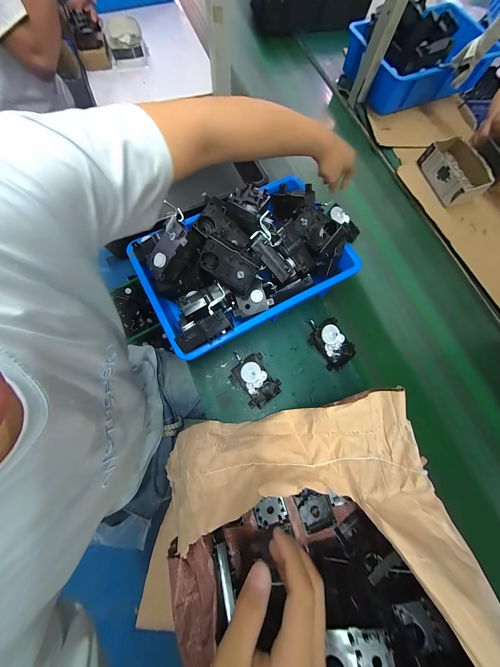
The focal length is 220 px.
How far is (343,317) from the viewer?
1.744 feet

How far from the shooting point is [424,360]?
0.532m

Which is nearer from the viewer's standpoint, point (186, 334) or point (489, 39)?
point (186, 334)

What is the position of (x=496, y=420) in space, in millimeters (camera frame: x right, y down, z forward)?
(564, 198, 499)

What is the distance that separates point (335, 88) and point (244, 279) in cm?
86.6

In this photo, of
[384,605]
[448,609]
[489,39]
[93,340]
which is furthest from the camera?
[489,39]

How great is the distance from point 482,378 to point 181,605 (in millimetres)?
766

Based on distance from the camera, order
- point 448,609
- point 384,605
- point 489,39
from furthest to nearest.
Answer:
1. point 489,39
2. point 384,605
3. point 448,609

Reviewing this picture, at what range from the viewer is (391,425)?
1.250ft

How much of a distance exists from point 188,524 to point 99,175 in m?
0.499

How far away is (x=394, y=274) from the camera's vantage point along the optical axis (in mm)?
568

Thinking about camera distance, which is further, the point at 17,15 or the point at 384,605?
the point at 17,15

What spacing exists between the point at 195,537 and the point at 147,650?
63.3 centimetres

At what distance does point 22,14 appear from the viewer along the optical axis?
48.1cm

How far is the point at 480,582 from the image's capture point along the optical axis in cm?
32.9

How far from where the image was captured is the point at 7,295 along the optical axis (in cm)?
17.2

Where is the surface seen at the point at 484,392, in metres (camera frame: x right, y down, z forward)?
(0.559, 0.141, 0.520)

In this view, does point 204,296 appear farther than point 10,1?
No

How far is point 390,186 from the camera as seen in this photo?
2.077 feet

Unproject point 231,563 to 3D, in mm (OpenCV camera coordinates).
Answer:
(-31, 398, 377)

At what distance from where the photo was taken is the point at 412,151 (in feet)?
2.209

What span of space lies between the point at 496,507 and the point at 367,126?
105.1 centimetres

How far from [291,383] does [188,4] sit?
4.916 feet
